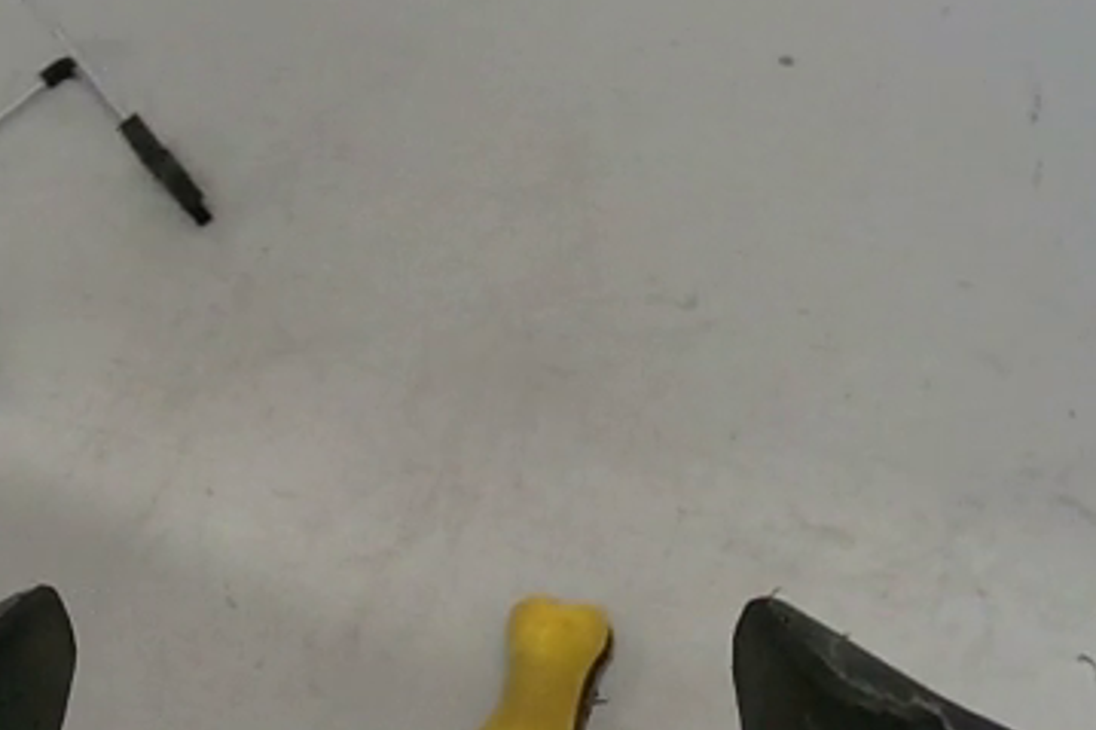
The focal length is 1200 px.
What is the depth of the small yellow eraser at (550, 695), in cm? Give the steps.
Actual size ≈ 3.4 cm
Opposite edges: (503, 684), (591, 706)
Apparent size = √((591 − 503)² + (706 − 684)²) = 91 px
Depth = focal length × actual size ÷ apparent size = 1200 × 3.4 ÷ 91 = 44.8 cm
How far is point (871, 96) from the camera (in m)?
0.537
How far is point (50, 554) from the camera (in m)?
0.562
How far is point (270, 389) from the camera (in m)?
0.565
